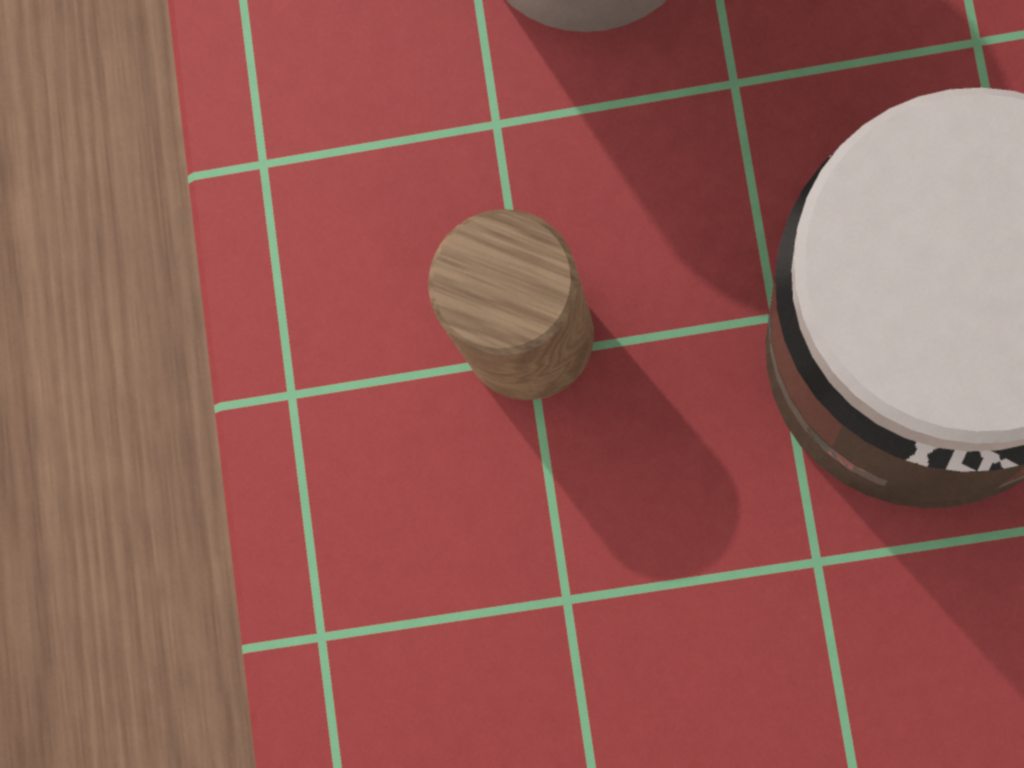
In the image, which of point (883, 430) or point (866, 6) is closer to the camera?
point (883, 430)

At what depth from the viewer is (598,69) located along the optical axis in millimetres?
470

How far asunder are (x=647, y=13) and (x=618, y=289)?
0.071m

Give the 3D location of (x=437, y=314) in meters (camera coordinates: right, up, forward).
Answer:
(-0.016, 0.015, 0.401)

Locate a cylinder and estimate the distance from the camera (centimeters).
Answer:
[513, 303], 39.9 centimeters

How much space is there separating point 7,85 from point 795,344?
106.5 cm

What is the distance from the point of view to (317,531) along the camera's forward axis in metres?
0.457

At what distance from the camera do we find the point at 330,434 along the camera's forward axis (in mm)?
461

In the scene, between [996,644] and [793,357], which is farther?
[996,644]

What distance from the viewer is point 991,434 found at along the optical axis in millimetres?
352

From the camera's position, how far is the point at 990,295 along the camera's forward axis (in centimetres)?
35.6

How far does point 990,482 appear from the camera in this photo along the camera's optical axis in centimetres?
39.4

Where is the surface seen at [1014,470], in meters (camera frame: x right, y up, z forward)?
(0.101, -0.017, 0.378)

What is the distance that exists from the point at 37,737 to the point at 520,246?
3.107 feet

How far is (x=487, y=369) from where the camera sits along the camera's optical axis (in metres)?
0.421

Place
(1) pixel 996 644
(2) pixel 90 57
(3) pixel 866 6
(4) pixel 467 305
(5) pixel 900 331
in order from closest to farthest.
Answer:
(5) pixel 900 331
(4) pixel 467 305
(1) pixel 996 644
(3) pixel 866 6
(2) pixel 90 57

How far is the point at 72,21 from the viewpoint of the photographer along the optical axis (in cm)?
133.8

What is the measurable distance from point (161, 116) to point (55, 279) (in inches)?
5.35
